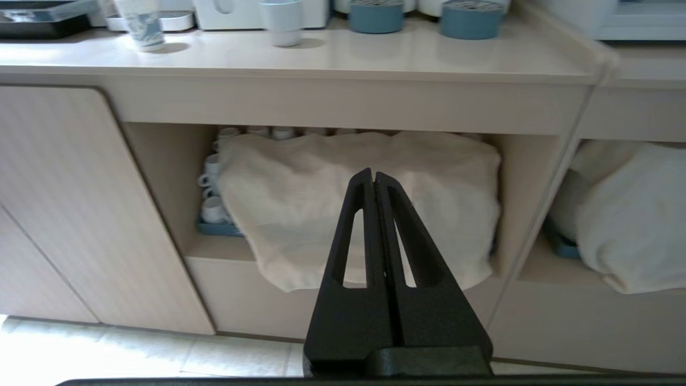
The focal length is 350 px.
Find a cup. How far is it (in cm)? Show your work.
Pixel: (289, 36)
Edge pixels: (263, 23), (303, 23)
Apparent size = 303 - 263 = 40 px
Actual size ~ 7.2 cm
Depth = focal length * actual size / apparent size = 350 * 7.2 / 40 = 63.0 cm
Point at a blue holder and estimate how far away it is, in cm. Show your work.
Pixel: (470, 17)
Edge pixels: (440, 18), (501, 21)
Apparent size = sqrt((501 - 440)**2 + (21 - 18)**2) = 61 px
Actual size ~ 11.5 cm
Depth = focal length * actual size / apparent size = 350 * 11.5 / 61 = 66.0 cm
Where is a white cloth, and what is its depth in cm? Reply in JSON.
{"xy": [284, 177], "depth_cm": 88.6}
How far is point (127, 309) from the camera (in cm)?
109.7
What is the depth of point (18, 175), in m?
0.78
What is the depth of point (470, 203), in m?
0.83
